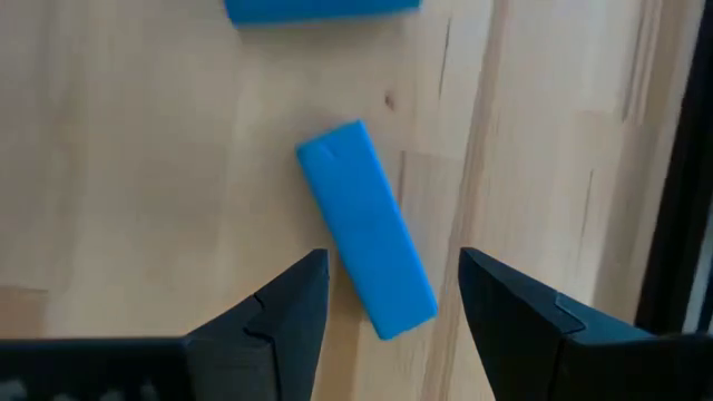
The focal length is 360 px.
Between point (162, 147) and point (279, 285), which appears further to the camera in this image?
point (162, 147)

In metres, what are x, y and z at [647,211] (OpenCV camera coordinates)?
(0.128, 0.005, 0.162)

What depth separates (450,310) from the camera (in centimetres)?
14.9

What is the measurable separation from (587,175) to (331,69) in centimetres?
11.7

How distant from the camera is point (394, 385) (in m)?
0.148

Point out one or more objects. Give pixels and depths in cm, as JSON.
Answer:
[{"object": "blue bar", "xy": [365, 227], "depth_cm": 12.4}]

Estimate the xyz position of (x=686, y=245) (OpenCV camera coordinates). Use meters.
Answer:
(0.140, 0.020, 0.155)

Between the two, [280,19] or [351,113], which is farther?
[351,113]

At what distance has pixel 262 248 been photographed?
13.4 centimetres

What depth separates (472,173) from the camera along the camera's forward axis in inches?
5.73

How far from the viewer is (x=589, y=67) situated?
150mm

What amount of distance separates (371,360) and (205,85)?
0.398ft

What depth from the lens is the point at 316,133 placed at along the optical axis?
133 mm

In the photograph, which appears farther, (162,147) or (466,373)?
(466,373)

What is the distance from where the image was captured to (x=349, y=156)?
0.121 meters

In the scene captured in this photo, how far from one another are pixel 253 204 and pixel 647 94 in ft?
0.568

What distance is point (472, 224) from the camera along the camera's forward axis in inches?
5.81

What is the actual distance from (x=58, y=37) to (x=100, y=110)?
0.084 ft
